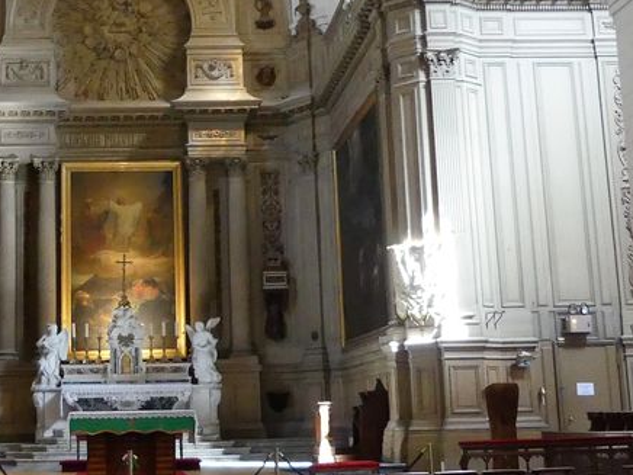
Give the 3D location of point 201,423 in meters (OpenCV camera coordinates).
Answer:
(-2.33, 3.73, 23.21)

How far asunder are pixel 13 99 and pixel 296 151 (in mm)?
6586

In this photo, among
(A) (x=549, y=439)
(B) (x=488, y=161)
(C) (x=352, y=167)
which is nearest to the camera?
(A) (x=549, y=439)

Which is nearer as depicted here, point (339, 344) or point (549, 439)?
point (549, 439)

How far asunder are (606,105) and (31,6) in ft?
44.1

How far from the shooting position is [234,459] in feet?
70.5

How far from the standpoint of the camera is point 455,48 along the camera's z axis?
19110 mm

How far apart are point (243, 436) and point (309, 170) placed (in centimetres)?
614

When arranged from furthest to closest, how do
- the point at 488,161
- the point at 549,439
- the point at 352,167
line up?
the point at 352,167 → the point at 488,161 → the point at 549,439

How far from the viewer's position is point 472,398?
717 inches

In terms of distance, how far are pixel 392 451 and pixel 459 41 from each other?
21.9ft

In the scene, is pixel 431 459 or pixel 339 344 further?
pixel 339 344

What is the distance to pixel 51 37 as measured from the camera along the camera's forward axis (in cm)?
2633

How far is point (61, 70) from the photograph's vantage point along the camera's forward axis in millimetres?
26453

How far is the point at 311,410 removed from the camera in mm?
24836

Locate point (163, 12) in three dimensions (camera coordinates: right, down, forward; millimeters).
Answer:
(-3651, -5393, 27249)

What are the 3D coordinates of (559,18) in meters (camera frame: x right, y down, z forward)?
(4.06, -3.71, 20.12)

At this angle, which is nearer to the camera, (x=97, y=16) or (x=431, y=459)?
(x=431, y=459)

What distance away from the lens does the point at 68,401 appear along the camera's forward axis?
2241 centimetres

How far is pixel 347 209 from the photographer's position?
76.0ft

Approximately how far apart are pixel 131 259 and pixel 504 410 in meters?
11.2

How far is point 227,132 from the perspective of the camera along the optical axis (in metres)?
26.1

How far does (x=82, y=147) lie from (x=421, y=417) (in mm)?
11458
